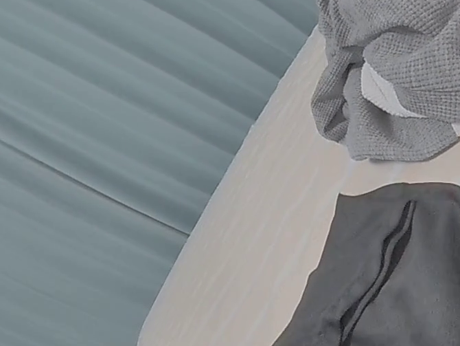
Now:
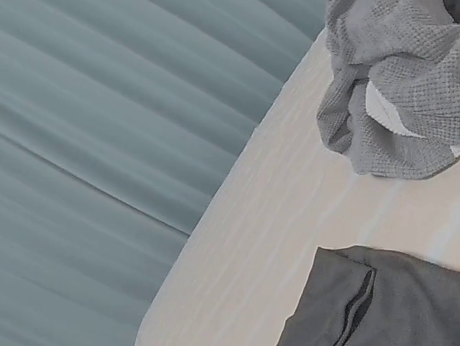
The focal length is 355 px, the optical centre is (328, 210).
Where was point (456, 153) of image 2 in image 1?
[458, 131]
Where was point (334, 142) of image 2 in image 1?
[330, 130]
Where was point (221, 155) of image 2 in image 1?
[219, 155]
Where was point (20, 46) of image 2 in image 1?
[15, 49]
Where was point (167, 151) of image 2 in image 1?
[164, 151]
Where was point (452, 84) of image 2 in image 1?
[452, 56]
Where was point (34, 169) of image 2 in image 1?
[32, 173]
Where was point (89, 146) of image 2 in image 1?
[86, 148]
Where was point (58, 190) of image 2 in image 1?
[56, 194]
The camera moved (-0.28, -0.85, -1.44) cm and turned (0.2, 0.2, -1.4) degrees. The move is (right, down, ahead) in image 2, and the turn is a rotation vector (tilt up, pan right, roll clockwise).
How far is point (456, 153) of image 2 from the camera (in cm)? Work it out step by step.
Match in image 1: (458, 131)
Lens distortion: too large to triangulate
Estimated depth ≈ 22.4 cm
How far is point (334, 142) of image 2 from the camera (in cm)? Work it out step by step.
Match in image 1: (330, 130)
Lens distortion: small
Without the rotation = (330, 130) rotated by (-0.2, -0.2, 1.4) degrees = (331, 131)
Disparity in y = 131 - 142 = -11 px
Pixels from centre = 131 - 210 = -79 px
Depth = (focal length · move down - pixels from centre · move ahead) / disparity = (355 · (-0.85) - (-79) · (-1.44)) / (-11) = (-301.75 - 113.76) / (-11) = -415.51 / (-11) = 37.8 cm
